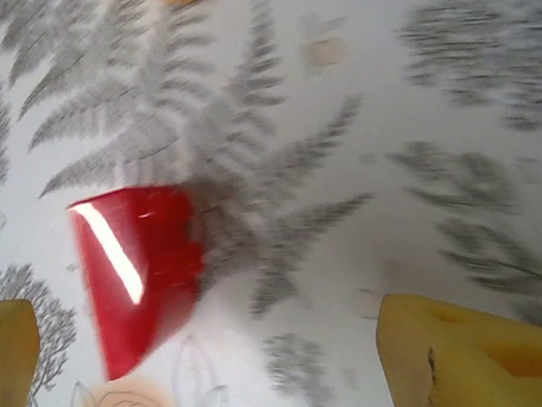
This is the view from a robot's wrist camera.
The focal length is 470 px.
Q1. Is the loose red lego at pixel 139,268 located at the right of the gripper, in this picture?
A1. No.

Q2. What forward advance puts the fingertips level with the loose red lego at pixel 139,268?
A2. 2.4 centimeters from the fingertips.

